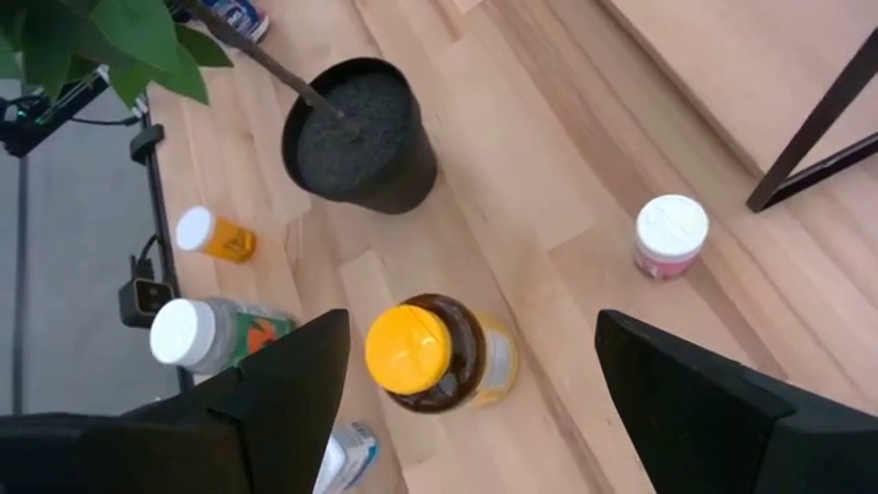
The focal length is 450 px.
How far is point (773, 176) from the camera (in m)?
0.266
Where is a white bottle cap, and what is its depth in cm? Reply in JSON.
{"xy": [184, 323], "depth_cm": 33.7}
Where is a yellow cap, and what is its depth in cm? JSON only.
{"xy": [406, 338], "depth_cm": 24.0}
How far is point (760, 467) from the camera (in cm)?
6.0
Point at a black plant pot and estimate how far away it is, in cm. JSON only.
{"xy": [386, 183], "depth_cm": 34.4}
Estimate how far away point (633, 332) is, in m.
0.091
